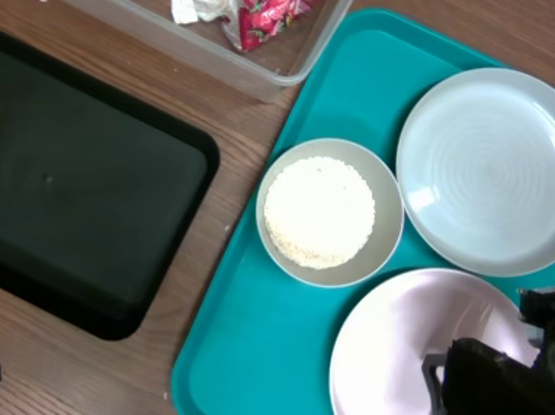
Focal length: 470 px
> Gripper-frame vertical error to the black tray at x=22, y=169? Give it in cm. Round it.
Go 10 cm down.
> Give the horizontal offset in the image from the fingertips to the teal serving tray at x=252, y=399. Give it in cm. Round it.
Approximately 3 cm to the right.
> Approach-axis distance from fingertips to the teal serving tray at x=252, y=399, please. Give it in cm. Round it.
Estimated 22 cm.
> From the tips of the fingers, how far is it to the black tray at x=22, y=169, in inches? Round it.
Estimated at 15 in.
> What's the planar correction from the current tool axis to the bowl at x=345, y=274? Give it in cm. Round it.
Go 10 cm to the right and 17 cm down.
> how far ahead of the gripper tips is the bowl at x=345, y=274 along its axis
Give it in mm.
254 mm forward.
